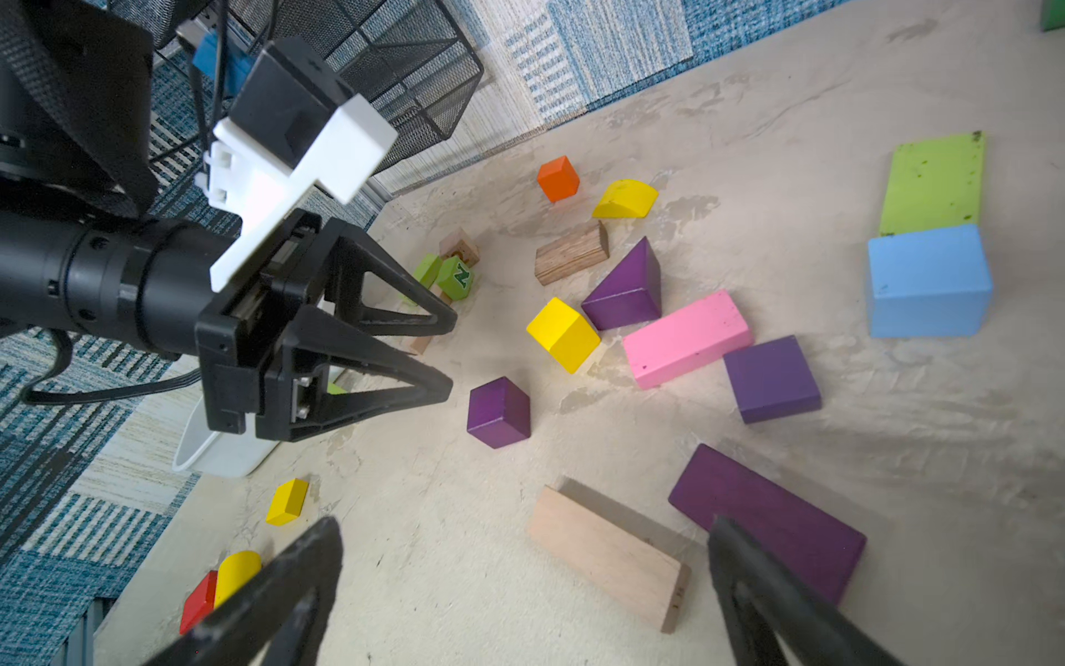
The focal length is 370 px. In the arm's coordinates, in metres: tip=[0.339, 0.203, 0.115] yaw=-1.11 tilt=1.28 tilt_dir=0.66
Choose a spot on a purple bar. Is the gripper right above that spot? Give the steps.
Purple bar: pixel (765, 519)
Where the gripper would land: (650, 604)
Error right in the image ≈ 0.050 m
Error up in the image ≈ 0.021 m
Image right, in the arm's axes = (cos(yaw), sin(yaw)) = (cos(-1.11), sin(-1.11)) = (0.445, -0.896)
Image up, in the arm's axes = (-sin(yaw), cos(yaw)) = (0.896, 0.445)
Move = error right × image right + error up × image up = 0.050 × (0.445, -0.896) + 0.021 × (0.896, 0.445) = (0.041, -0.035) m
New position = tip + move = (0.339, 0.203) + (0.041, -0.035) = (0.380, 0.168) m
Length of the move = √(0.041² + (-0.035)²) = 0.054 m
Lined up (within 0.02 m)? 0.054 ≥ 0.02, so no
